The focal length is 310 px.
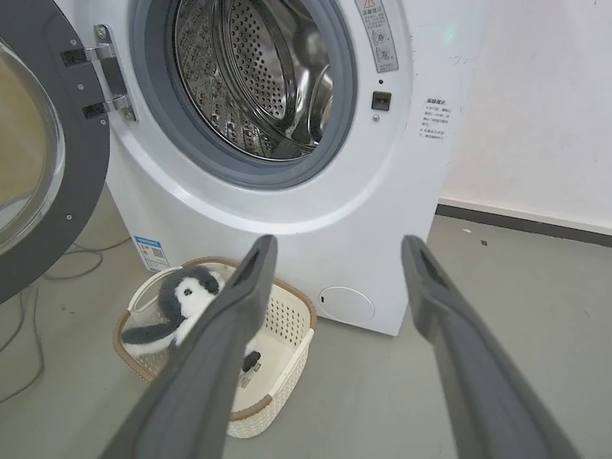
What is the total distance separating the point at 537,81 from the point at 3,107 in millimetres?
993

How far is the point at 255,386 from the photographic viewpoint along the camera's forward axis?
1.963 feet

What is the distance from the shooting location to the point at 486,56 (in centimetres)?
68.2

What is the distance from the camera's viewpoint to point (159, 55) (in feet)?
1.616

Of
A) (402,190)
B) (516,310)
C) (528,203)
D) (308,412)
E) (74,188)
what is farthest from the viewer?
(528,203)

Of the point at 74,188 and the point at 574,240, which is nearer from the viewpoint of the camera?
the point at 74,188

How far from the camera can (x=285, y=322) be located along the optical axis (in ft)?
2.093

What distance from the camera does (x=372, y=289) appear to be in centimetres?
57.3

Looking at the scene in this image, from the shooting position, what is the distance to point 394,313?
59.4cm

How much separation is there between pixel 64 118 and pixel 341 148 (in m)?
0.395

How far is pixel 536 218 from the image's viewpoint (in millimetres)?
877

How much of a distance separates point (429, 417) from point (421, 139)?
490 millimetres

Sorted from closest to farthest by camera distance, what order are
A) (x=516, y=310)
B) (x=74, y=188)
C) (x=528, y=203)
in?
(x=74, y=188) < (x=516, y=310) < (x=528, y=203)

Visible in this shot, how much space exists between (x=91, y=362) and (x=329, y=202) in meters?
0.588

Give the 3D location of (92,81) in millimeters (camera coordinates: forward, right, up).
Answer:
(476, -315, 220)

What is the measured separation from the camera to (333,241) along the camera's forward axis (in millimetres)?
534

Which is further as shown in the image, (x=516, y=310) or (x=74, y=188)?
(x=516, y=310)

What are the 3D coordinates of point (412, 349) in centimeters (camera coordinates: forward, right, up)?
(64.8, 22.7, -25.7)

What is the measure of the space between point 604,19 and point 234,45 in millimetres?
816

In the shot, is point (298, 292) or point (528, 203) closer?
point (298, 292)

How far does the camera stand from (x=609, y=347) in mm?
618

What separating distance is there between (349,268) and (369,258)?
4.7 centimetres

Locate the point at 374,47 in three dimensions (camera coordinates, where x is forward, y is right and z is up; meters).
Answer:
(0.356, 0.080, 0.214)
